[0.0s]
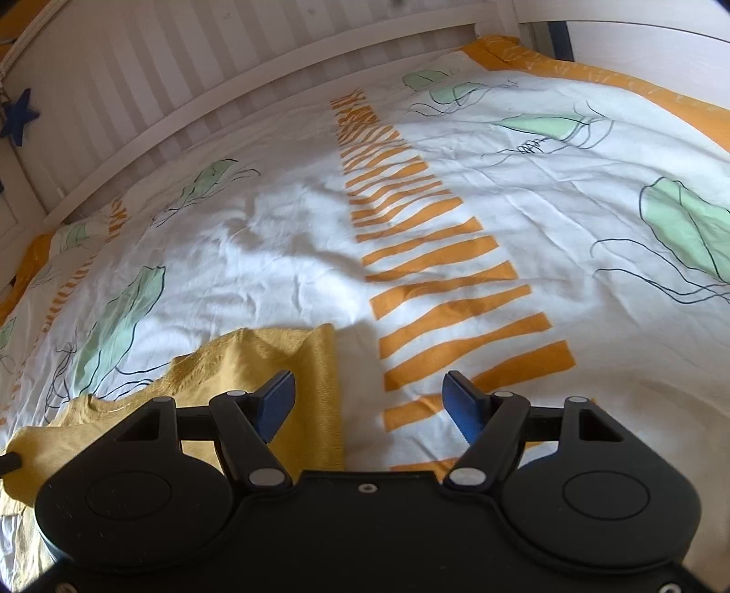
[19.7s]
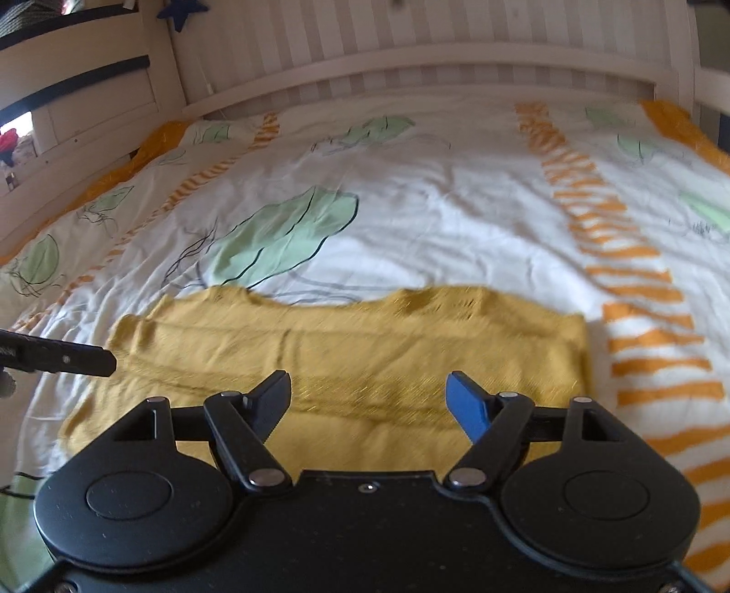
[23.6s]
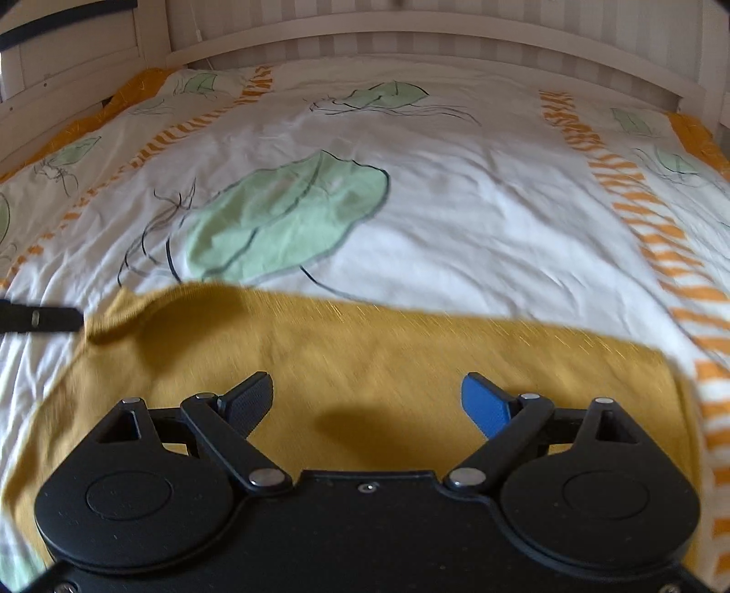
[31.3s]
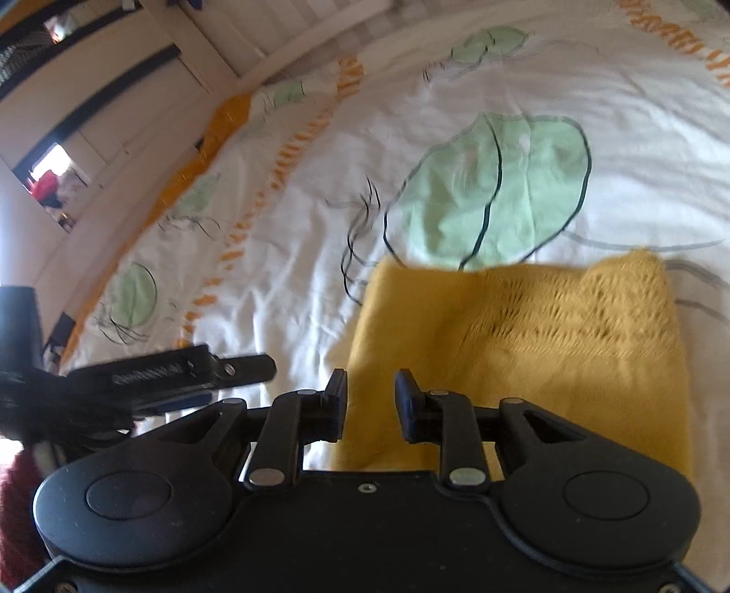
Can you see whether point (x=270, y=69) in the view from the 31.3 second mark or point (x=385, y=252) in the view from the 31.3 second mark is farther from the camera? Point (x=270, y=69) in the view from the 31.3 second mark.
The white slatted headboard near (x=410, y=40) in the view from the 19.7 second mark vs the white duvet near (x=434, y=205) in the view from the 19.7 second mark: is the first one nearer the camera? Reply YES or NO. NO.
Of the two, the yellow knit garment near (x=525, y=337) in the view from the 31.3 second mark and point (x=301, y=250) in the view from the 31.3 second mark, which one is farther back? Point (x=301, y=250) in the view from the 31.3 second mark.
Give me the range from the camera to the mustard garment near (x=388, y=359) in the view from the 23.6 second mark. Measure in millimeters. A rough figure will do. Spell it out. One hundred eighty millimetres.
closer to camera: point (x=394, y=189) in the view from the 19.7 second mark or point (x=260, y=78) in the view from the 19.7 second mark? Point (x=394, y=189) in the view from the 19.7 second mark.
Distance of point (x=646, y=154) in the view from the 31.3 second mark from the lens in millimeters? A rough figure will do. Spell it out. Two hundred twelve millimetres.
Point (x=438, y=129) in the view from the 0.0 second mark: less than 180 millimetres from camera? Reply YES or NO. NO.
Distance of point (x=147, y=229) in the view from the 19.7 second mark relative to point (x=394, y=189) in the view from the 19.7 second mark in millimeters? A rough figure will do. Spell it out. Five hundred twenty-three millimetres.
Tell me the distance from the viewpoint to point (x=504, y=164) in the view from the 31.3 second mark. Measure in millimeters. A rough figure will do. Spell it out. Three hundred twenty-one millimetres.
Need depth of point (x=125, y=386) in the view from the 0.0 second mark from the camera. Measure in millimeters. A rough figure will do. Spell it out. Two hundred sixty-nine millimetres.
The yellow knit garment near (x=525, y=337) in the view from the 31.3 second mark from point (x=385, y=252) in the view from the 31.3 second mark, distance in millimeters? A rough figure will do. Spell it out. One hundred ninety-two millimetres.
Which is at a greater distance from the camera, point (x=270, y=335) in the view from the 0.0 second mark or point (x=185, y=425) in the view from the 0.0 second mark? Point (x=270, y=335) in the view from the 0.0 second mark.
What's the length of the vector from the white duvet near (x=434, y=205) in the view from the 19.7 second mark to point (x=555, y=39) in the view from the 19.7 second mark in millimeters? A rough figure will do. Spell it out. Eight hundred ninety-two millimetres.
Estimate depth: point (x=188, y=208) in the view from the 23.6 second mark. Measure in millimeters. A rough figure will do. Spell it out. Three hundred sixty-nine millimetres.
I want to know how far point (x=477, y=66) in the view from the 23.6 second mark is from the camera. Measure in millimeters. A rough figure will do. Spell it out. Seven hundred sixty-three millimetres.
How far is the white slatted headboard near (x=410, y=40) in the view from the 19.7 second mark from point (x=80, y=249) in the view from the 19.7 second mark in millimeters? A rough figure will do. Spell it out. One thousand one hundred five millimetres.
